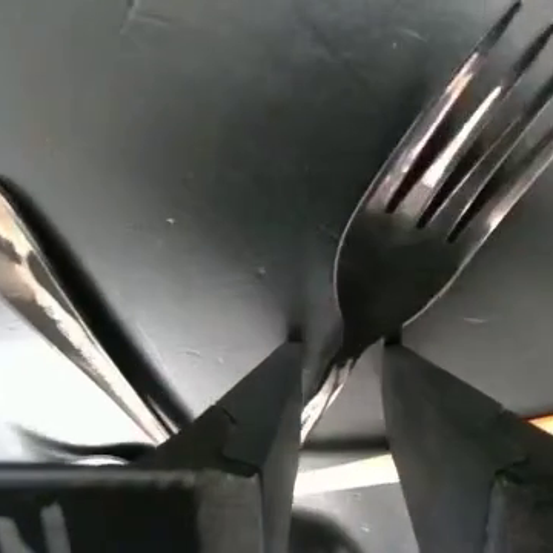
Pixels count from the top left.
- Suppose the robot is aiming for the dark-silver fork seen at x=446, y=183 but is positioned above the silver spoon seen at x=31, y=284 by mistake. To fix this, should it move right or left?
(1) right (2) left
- 1
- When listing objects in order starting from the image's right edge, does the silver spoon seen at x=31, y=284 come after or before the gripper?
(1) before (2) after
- 2
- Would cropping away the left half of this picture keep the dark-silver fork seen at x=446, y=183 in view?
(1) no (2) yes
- 2
